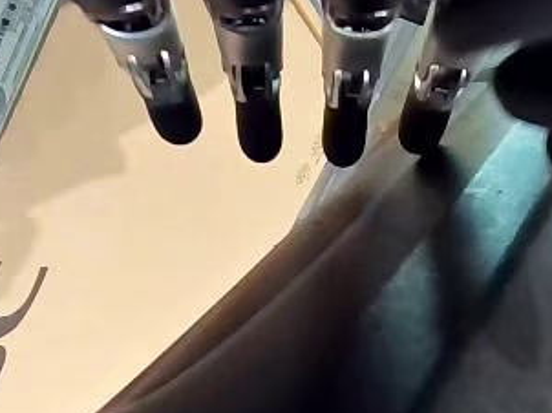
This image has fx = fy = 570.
Measured from the camera, the spot at (x=254, y=397) is 8.3 centimetres away.
Comparing the spot at (x=477, y=127) with the spot at (x=523, y=338), the nearer to the camera is the spot at (x=523, y=338).
The estimated depth of the spot at (x=262, y=355) from the camera is 9.1 centimetres.
